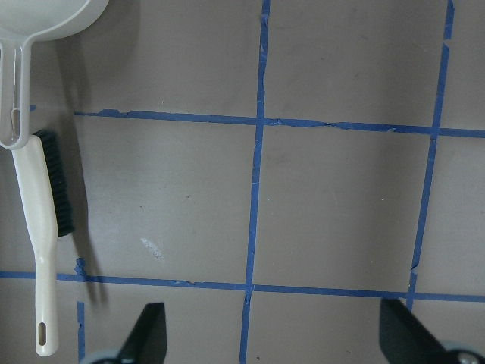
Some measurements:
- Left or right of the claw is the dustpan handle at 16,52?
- I'd say left.
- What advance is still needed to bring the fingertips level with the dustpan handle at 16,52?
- The dustpan handle at 16,52: 258 mm.
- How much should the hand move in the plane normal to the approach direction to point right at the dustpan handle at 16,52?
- It's 272 mm left and 177 mm up.
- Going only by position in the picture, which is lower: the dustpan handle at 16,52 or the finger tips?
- In the picture, the finger tips appear lower than the dustpan handle at 16,52.
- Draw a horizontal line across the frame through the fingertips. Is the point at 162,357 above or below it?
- In the frame, the point at 162,357 is below the fingertips.
